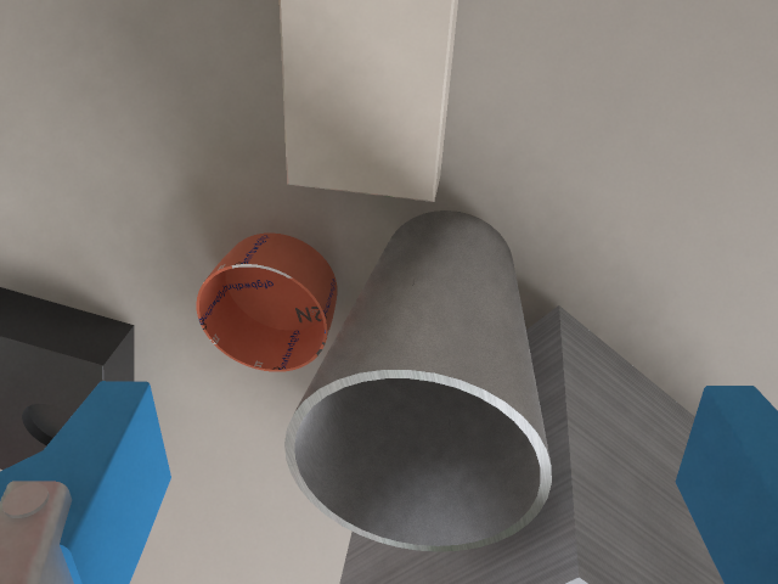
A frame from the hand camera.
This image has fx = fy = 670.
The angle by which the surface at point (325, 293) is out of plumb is 3 degrees.
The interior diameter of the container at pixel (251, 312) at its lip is 53 mm.
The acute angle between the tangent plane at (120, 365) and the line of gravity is 0 degrees.
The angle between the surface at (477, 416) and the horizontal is 84 degrees.
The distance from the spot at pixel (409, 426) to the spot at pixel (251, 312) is 101 mm.
